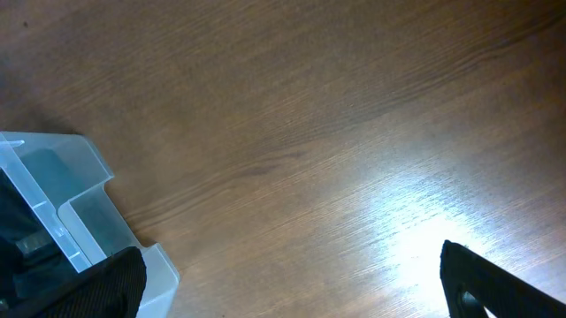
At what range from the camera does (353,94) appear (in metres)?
0.359

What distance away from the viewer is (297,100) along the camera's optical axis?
14.12 inches

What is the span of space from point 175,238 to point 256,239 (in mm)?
109

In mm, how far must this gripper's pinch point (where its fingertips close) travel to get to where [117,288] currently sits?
48

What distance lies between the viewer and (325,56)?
352 millimetres

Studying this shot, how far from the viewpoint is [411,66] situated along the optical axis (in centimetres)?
35.5

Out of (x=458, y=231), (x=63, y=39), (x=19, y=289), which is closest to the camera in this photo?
(x=19, y=289)

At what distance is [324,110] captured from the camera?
1.185 feet

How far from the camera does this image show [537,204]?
1.263 feet

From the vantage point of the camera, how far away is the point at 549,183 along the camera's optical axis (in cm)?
38.1

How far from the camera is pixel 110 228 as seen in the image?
340 mm

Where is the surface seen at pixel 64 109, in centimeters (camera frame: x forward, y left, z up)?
(35.5, 27.0, 6.1)

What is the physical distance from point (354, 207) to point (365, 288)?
0.394 feet

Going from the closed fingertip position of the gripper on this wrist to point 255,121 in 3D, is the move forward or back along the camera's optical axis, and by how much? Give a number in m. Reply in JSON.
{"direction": "forward", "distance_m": 0.267}

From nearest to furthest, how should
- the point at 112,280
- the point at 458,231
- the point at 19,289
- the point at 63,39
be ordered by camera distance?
the point at 112,280
the point at 19,289
the point at 63,39
the point at 458,231

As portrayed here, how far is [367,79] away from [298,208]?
0.187 meters

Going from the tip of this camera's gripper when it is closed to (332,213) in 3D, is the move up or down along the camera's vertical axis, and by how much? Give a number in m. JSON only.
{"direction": "down", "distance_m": 0.039}

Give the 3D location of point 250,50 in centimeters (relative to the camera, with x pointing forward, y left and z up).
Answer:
(34.9, 3.6, 13.1)

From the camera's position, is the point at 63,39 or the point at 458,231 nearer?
the point at 63,39

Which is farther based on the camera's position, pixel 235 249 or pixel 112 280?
pixel 235 249

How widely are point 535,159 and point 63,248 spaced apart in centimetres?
54.2

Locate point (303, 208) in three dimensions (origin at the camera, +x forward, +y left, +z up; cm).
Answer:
(37.9, -3.1, -6.7)

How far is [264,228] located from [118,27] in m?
0.308

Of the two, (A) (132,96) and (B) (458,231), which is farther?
(B) (458,231)

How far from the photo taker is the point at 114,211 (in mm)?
366

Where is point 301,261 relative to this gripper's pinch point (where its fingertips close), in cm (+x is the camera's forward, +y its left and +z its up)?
(29.5, -2.8, -10.7)

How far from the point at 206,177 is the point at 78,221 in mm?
149
